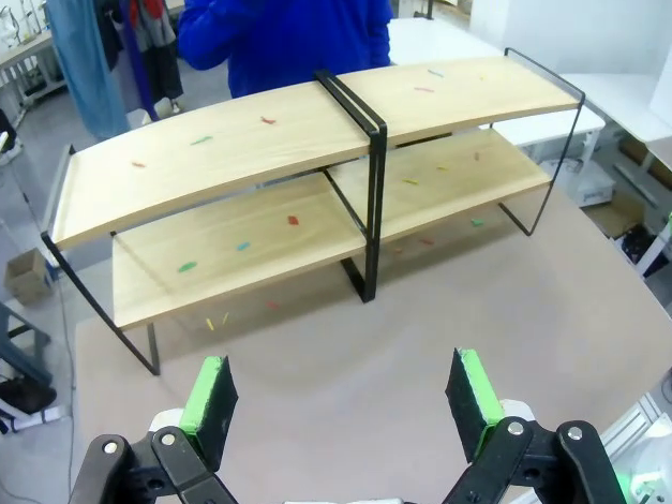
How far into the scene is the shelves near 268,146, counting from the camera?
44.7 centimetres.
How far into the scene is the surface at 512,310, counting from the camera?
67.8 centimetres.
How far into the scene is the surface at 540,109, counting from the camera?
51.4 centimetres.
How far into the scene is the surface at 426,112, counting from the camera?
48.6 centimetres.
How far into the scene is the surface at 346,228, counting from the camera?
60.5 centimetres.
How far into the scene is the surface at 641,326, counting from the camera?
62.9 centimetres.
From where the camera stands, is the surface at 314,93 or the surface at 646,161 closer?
The surface at 314,93.
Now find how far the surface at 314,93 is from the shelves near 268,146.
14.3 centimetres.
